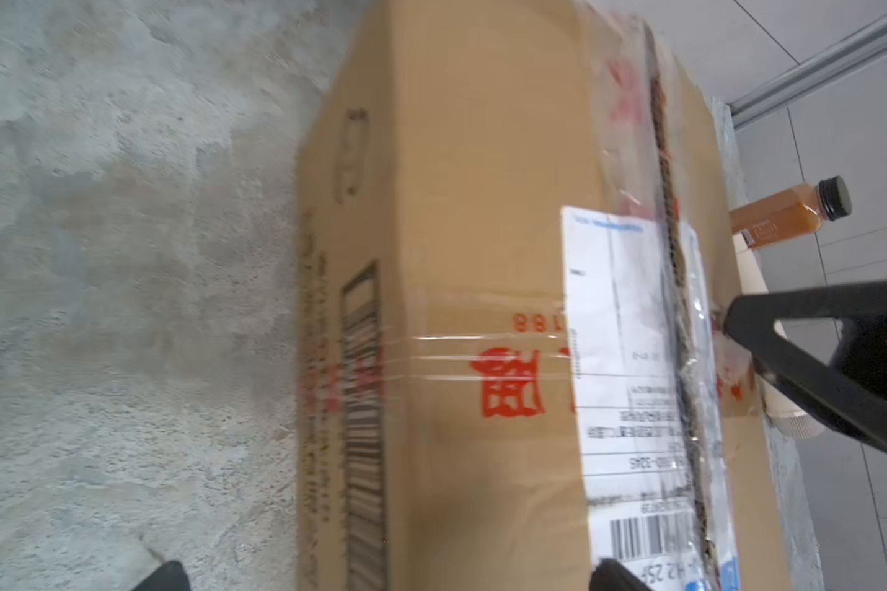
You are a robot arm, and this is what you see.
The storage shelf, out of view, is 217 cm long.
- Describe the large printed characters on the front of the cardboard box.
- Bold red characters, upside down
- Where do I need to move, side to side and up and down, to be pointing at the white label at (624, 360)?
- Right by 7.9 cm and up by 2.2 cm
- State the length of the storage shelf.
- The storage shelf is 217 cm long.
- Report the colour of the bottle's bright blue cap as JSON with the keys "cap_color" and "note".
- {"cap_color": "black", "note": "The bottle's cap is black, not bright blue."}
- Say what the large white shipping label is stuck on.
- On the cardboard box
